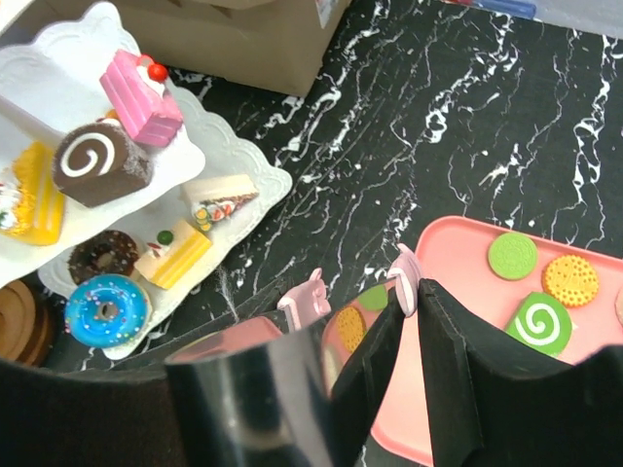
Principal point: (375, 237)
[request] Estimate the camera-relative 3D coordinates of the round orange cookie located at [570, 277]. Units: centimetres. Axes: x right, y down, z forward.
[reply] (17.7, 3.6, 38.1)
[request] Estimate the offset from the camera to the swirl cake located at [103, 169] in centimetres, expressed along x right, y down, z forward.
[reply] (-19.2, -4.8, 29.6)
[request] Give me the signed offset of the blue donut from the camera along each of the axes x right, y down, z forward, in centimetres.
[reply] (-24.5, 6.3, 38.5)
